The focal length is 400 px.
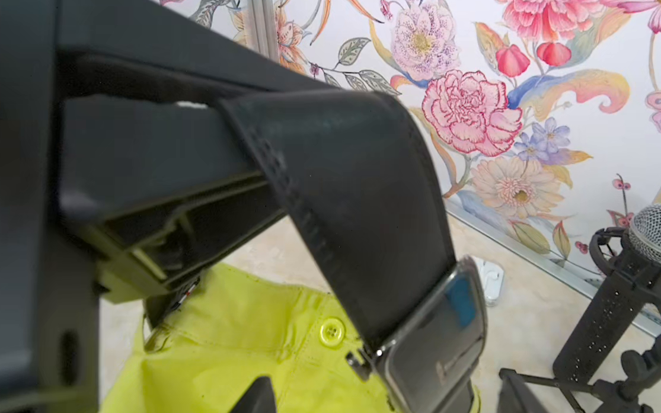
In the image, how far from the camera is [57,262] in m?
0.068

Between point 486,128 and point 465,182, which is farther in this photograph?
point 465,182

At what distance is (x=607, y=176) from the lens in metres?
0.453

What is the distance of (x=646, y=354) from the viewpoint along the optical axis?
0.304 metres

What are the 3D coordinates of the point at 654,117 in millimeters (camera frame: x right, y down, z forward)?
(356, -90, 384)

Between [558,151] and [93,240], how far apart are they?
0.535 meters

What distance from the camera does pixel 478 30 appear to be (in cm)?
47.8

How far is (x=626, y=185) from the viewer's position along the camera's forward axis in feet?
1.446

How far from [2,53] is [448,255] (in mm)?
98

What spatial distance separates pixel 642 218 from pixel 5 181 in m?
0.415

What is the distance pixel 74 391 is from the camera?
0.228ft

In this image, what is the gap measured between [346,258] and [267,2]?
763mm

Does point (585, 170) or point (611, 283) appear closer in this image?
point (611, 283)

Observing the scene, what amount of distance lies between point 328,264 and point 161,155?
3.8 centimetres

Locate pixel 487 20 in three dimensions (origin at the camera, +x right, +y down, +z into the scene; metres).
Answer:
(0.198, -0.219, 0.464)

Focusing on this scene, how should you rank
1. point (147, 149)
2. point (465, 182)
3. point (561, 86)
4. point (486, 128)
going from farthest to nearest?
point (465, 182)
point (486, 128)
point (561, 86)
point (147, 149)

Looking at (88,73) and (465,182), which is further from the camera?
(465,182)

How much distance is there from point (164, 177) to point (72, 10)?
34 millimetres

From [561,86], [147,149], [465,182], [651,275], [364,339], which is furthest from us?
[465,182]

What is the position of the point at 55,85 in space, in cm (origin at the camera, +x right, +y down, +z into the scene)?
(-4.6, -2.0, 7.5)

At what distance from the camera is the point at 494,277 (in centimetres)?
52.8

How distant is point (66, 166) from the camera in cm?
6.9

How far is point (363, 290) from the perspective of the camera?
92 mm
